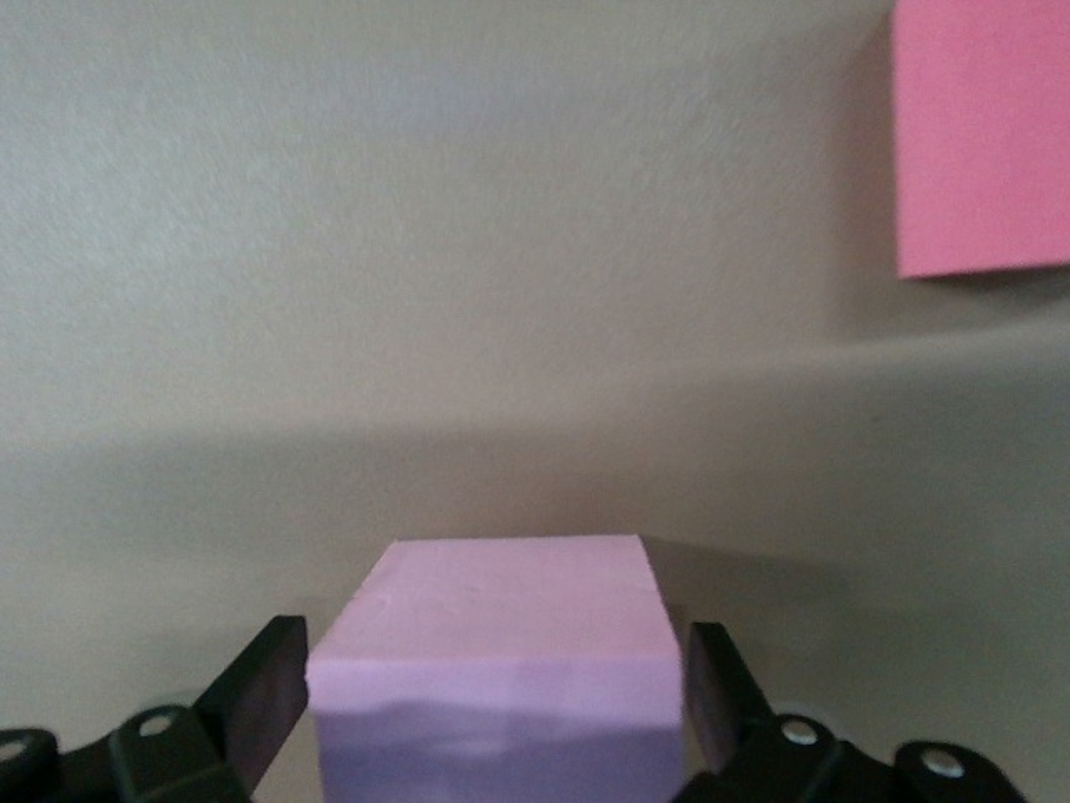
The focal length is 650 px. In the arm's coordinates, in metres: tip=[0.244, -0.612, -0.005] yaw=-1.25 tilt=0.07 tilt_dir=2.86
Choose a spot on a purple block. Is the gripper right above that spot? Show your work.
Purple block: pixel (495, 670)
Where the gripper would land: (499, 651)
Offset right in the picture ~ 0.005 m
Offset up in the picture ~ 0.028 m (as if seen from straight overhead; perspective puts the point's pixel below the landing spot)
Picture right, in the arm's axes = (cos(yaw), sin(yaw)) = (cos(-1.25), sin(-1.25)) = (0.315, -0.949)
Picture up, in the arm's axes = (-sin(yaw), cos(yaw)) = (0.949, 0.315)
Move = offset right * picture right + offset up * picture up = 0.005 * (0.315, -0.949) + 0.028 * (0.949, 0.315) = (0.028, 0.004) m
New position = tip + move = (0.244, -0.612) + (0.028, 0.004) = (0.272, -0.608) m
Distance to move = sqrt(0.028**2 + 0.004**2) = 0.028 m
Lined up (within 0.02 m)? 0.028 >= 0.02, so no
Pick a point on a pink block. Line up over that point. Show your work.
Pink block: pixel (982, 132)
Where the gripper would land: (499, 651)
Offset right in the picture ~ 0.090 m
Offset up in the picture ~ 0.116 m
Picture right, in the arm's axes = (cos(yaw), sin(yaw)) = (cos(-1.25), sin(-1.25)) = (0.315, -0.949)
Picture up, in the arm's axes = (-sin(yaw), cos(yaw)) = (0.949, 0.315)
Move = offset right * picture right + offset up * picture up = 0.090 * (0.315, -0.949) + 0.116 * (0.949, 0.315) = (0.138, -0.049) m
New position = tip + move = (0.244, -0.612) + (0.138, -0.049) = (0.382, -0.661) m
Distance to move = sqrt(0.138**2 + (-0.049)**2) = 0.146 m
Lined up before the move (within 0.02 m)? 0.146 >= 0.02, so no
